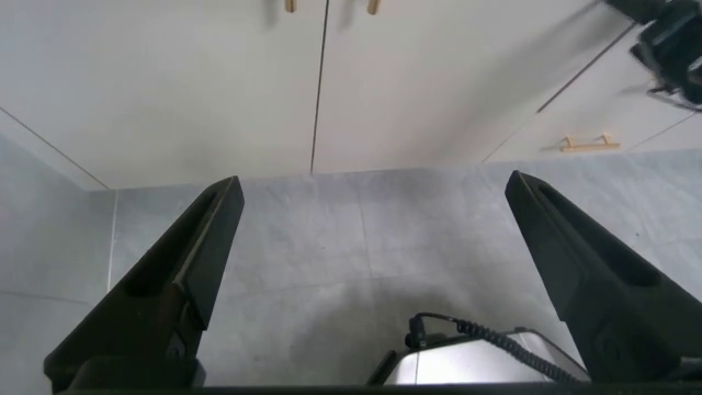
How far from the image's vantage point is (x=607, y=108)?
634mm

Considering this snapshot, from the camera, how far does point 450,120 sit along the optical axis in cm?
59.2

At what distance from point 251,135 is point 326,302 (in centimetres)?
40.2

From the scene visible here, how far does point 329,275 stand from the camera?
0.786 meters

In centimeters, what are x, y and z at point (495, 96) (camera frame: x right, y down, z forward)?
(22.3, -15.9, 53.9)

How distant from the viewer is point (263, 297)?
0.749m

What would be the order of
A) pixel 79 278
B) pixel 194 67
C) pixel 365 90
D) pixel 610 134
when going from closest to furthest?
pixel 194 67
pixel 365 90
pixel 79 278
pixel 610 134

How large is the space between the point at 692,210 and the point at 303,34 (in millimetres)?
1202

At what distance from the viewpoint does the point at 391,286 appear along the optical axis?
0.797 metres

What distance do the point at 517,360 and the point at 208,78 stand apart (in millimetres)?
592

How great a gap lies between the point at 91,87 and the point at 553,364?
739 millimetres

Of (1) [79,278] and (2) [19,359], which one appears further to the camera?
(1) [79,278]

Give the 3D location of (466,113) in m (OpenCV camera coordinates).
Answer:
(0.191, -0.141, 0.576)

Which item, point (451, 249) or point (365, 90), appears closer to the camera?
point (365, 90)

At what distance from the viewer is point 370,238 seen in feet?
2.714

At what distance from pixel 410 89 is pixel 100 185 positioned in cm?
56.0

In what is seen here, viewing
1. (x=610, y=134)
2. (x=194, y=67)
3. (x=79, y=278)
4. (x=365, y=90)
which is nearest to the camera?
(x=194, y=67)

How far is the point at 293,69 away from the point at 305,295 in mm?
499

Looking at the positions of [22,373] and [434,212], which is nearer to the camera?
[22,373]

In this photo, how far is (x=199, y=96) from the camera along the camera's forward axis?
17.08 inches

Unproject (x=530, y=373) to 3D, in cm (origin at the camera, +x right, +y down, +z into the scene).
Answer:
(28.4, 27.1, 54.9)

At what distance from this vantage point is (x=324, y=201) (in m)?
0.838

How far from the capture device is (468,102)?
1.798ft
